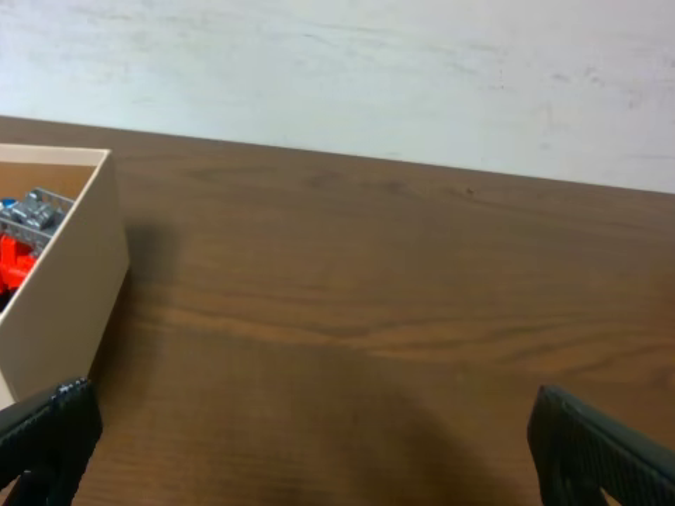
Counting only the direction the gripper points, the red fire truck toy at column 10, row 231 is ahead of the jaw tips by 18.6 centimetres.
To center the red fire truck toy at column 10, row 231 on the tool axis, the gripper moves 18.5 centimetres to the left and 3.4 centimetres down.
